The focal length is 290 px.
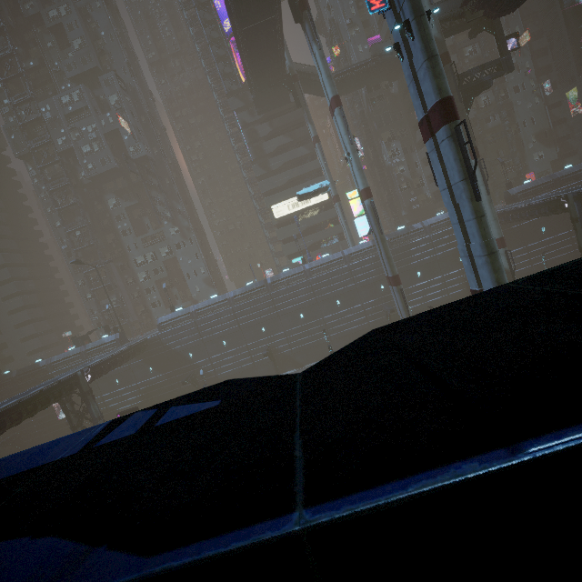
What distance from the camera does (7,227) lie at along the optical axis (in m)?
60.8

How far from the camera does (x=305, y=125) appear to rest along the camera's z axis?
5225 cm

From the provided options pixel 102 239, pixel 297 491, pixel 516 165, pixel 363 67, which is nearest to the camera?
pixel 297 491

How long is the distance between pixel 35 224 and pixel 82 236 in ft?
83.3

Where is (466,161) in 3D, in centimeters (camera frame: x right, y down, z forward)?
(771, -571, 1281)

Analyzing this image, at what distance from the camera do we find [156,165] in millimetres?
55031

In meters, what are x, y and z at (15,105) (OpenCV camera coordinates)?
(-49.48, -33.29, 52.34)

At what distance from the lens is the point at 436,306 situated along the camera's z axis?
42.0 meters

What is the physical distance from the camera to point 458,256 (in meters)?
41.2

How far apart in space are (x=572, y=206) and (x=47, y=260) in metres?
92.5

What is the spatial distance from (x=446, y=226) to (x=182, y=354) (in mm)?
42643

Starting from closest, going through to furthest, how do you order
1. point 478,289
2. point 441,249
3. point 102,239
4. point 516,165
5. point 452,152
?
point 452,152, point 478,289, point 441,249, point 516,165, point 102,239

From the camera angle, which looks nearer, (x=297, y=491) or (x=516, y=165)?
(x=297, y=491)

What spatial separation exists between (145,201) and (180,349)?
110ft

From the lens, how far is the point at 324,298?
42156 millimetres

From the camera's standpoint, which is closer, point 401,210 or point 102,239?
point 401,210

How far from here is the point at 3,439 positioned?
151 feet

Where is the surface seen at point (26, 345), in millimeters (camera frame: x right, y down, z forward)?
(-53760, 11011, 59219)

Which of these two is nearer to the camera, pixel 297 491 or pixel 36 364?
pixel 297 491

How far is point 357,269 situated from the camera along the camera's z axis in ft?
137

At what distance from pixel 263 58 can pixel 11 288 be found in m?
63.5

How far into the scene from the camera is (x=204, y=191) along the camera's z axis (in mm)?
79750

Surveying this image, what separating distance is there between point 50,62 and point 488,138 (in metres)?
81.6
